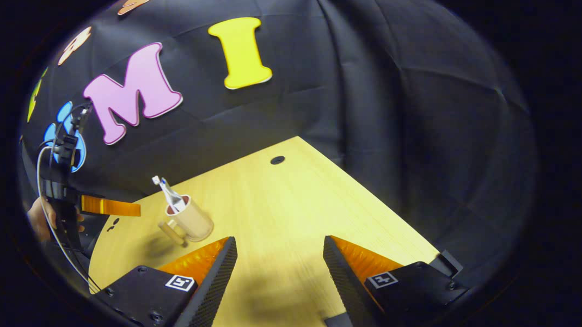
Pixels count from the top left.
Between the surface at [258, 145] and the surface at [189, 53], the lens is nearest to the surface at [189, 53].
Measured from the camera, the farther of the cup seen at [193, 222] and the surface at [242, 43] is the surface at [242, 43].
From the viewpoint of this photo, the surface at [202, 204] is 485 mm away.
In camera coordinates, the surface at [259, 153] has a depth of 707 mm.
